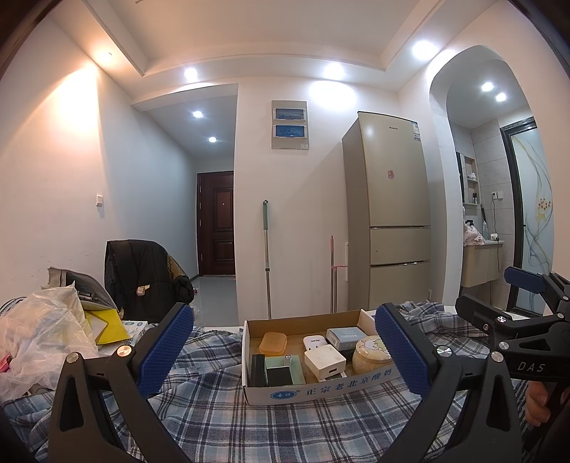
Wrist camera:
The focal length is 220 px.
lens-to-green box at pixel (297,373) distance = 0.282 m
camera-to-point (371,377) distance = 0.237 m
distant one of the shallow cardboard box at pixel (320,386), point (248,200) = point (248,200)
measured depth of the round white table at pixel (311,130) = not in the image
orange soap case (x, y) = (272,342)
